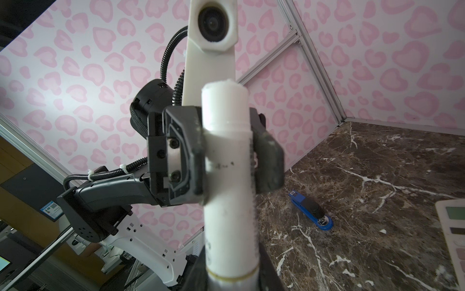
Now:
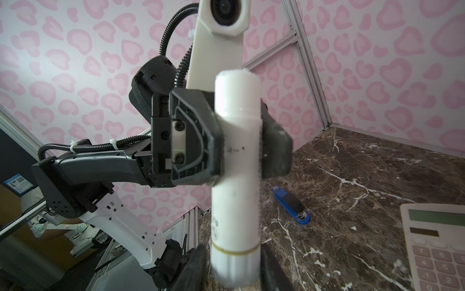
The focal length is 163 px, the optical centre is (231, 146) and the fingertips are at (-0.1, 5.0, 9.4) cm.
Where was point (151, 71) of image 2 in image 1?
[146, 96]
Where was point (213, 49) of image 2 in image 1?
[205, 65]
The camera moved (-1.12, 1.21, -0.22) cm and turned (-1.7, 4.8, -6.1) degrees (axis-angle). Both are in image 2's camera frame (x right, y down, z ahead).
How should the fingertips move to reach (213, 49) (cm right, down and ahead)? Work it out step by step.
Match in image 1: (205, 65)
Lens distortion: small, but non-square pixels can throw off triangulation
Estimated depth ≈ 13.1 cm
Right of the camera ≈ -1.4 cm
Down from the camera ≈ -7.3 cm
Offset = (right, down, depth) − fingertips = (-1.4, -7.3, 13.1) − (-0.1, 5.0, 9.4) = (-1.3, -12.3, 3.7) cm
Would closing now pinch that exact spot? no
